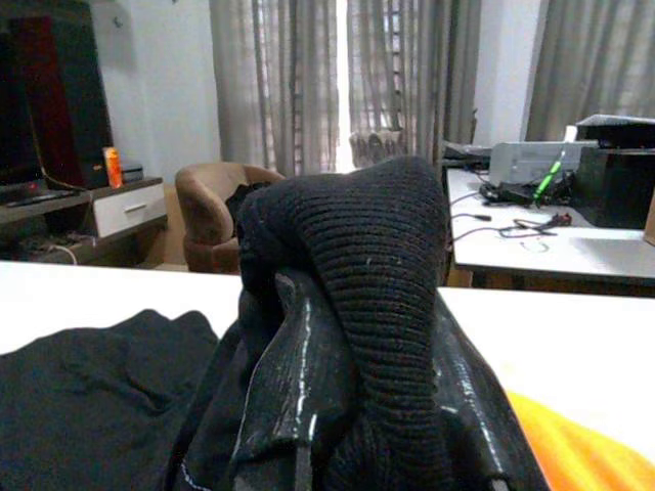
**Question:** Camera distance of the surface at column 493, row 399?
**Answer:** 6.4 centimeters

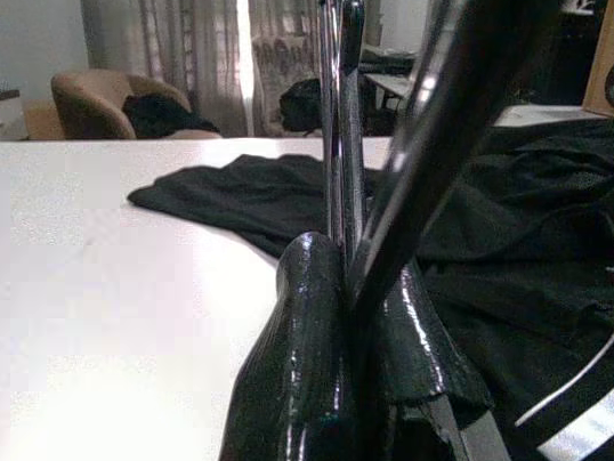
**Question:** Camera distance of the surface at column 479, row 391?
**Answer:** 6.4 centimeters

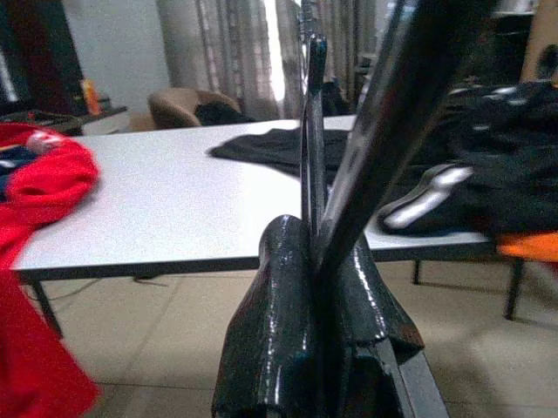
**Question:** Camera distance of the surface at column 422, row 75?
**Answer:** 6.8 centimeters

